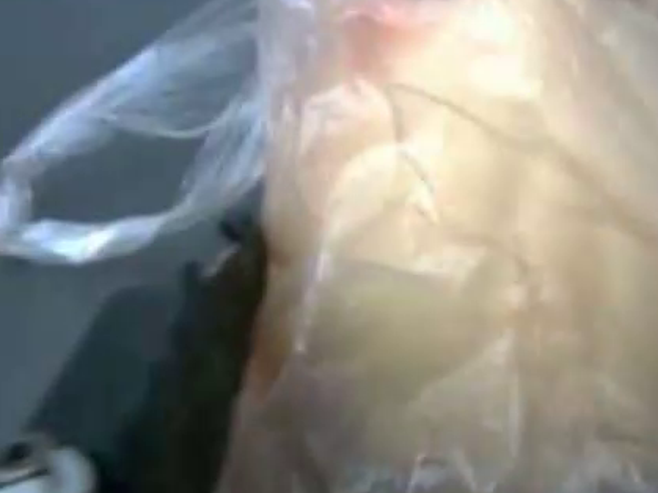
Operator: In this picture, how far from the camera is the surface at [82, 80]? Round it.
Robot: It's about 0.18 meters away.
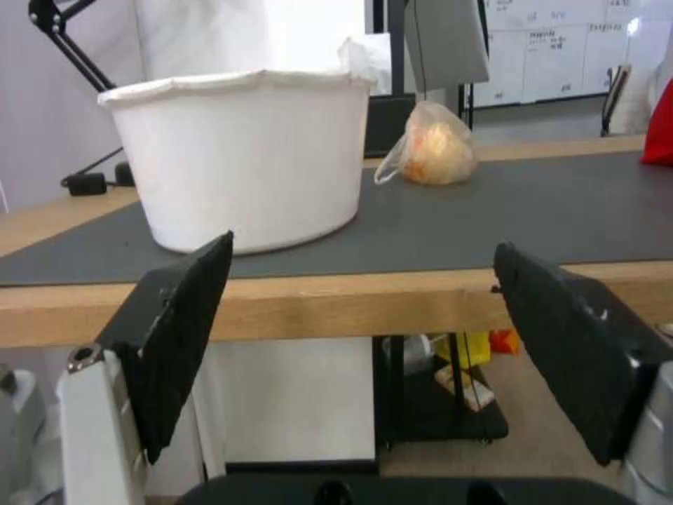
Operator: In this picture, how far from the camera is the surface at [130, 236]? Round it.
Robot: It's about 0.33 meters away.
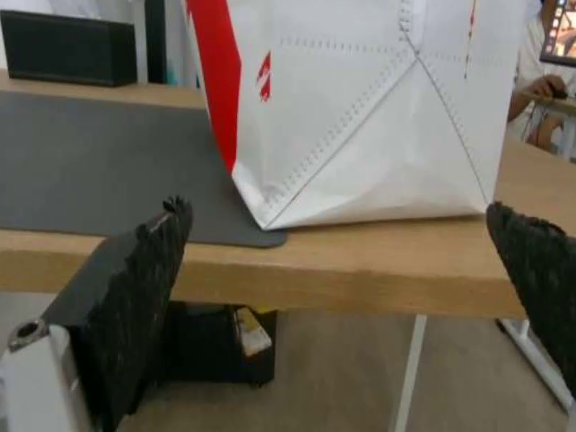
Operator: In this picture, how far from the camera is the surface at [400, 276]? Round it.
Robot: It's about 0.20 meters away.
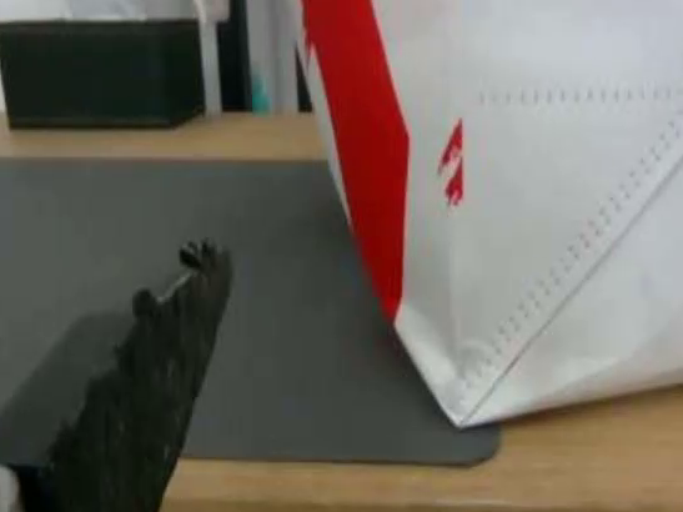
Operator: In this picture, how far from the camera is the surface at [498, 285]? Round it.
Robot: It's about 0.21 meters away.
